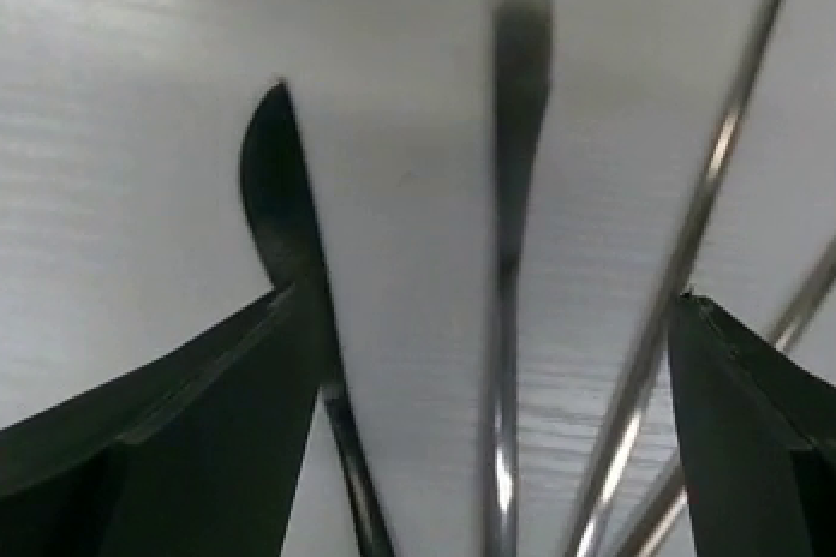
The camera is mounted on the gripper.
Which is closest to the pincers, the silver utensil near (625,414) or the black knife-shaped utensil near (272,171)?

the black knife-shaped utensil

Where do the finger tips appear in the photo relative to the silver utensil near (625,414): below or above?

above

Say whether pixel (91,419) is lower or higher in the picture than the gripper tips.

lower

